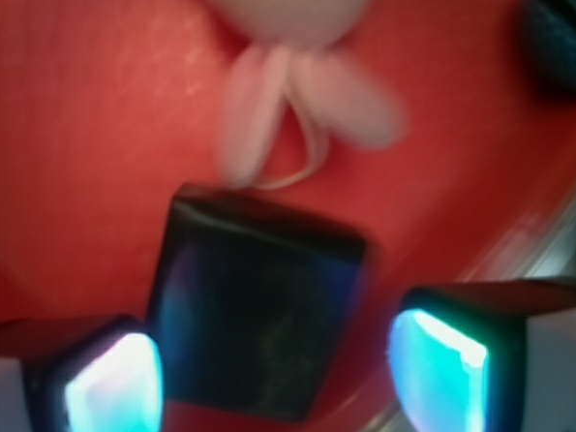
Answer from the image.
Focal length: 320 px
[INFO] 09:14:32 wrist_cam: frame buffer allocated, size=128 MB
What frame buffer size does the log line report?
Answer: 128 MB
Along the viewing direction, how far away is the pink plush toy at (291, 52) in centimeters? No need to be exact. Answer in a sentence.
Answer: It's about 7 cm away.
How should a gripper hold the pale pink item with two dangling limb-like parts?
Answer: gently, around its body
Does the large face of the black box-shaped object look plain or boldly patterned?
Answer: plain
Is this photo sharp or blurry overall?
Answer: blurry
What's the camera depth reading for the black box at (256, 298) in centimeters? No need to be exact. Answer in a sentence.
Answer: It's 7 cm away.
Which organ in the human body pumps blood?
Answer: the heart
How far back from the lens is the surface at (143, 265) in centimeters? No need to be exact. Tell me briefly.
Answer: Looks like 8 cm.
